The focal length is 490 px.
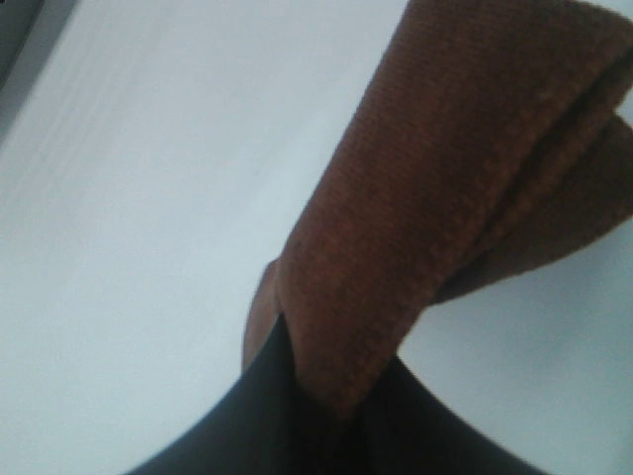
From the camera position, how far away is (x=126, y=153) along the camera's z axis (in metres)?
0.389

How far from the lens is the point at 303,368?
94 mm

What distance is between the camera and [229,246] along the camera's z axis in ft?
1.155

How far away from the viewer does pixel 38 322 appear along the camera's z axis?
391 millimetres

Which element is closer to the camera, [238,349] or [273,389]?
[273,389]

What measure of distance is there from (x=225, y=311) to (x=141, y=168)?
130 millimetres

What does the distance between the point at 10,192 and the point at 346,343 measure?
42.0 centimetres

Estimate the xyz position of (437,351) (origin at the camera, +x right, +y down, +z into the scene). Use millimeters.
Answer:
(74, 80, 303)

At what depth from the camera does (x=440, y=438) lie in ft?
0.224

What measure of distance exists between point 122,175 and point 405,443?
14.39 inches

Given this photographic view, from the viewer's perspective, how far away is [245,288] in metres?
0.344

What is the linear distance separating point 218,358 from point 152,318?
0.197 feet

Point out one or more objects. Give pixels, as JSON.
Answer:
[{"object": "towel", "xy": [465, 189]}]

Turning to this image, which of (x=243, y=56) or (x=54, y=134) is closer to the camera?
(x=243, y=56)

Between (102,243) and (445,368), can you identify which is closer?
(445,368)

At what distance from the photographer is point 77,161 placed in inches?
15.81

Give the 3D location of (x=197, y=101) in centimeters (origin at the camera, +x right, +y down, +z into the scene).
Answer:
(-9.0, -9.0, 37.6)

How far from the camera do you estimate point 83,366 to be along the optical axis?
0.374 m
